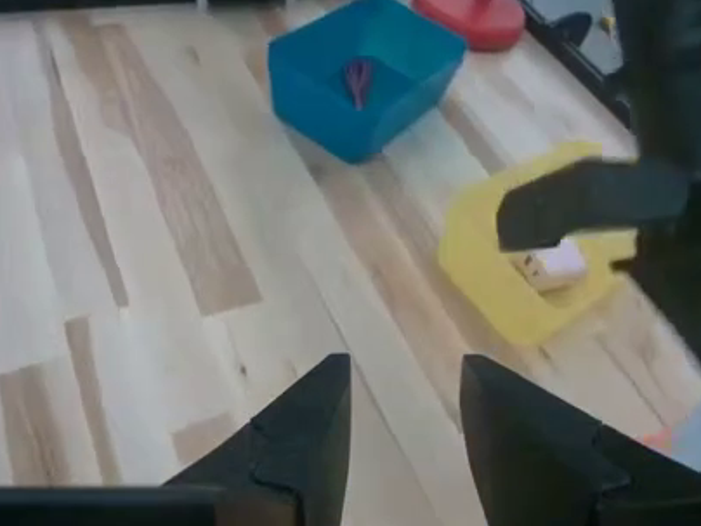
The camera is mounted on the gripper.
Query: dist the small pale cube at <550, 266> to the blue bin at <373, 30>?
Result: 13.1 in
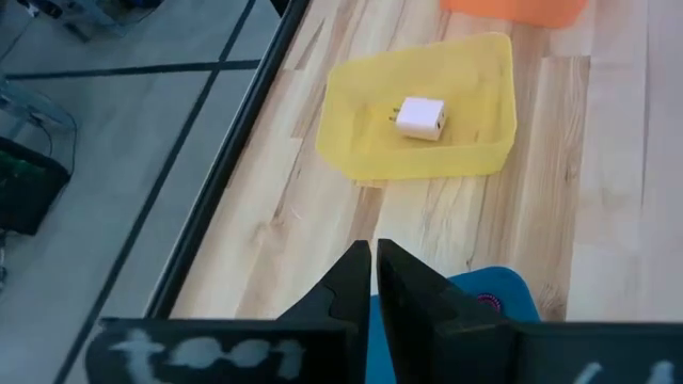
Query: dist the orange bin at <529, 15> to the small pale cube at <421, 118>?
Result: 7.0 in
